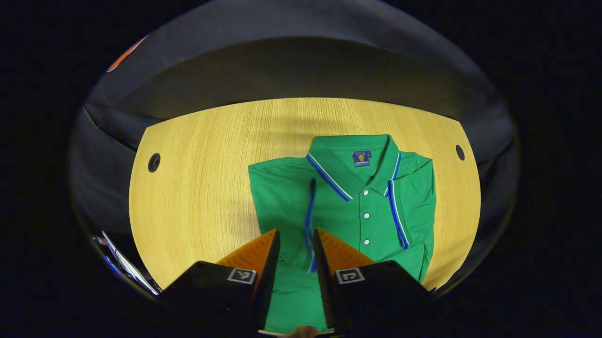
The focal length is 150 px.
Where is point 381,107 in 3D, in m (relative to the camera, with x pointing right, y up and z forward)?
(0.189, 0.170, 0.280)

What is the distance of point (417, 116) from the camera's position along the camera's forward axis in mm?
286

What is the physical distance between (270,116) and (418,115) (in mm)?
390

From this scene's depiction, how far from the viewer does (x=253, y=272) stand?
62 mm

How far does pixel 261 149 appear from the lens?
265mm

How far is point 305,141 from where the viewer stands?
10.44 inches

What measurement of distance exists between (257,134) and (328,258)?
0.26 metres

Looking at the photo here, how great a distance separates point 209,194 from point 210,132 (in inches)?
6.00

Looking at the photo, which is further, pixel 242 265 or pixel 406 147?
pixel 406 147

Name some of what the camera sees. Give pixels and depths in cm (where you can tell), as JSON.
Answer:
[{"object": "wooden tabletop", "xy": [197, 188], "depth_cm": 25.5}, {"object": "collar", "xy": [357, 155]}]

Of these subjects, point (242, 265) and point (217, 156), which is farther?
point (217, 156)

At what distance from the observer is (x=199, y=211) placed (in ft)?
0.81

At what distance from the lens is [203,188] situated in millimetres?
255

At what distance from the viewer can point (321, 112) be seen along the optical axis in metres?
0.28

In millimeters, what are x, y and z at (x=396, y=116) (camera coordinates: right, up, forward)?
(231, 152, 282)

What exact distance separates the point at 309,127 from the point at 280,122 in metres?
0.06

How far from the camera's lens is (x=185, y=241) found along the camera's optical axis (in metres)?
0.23
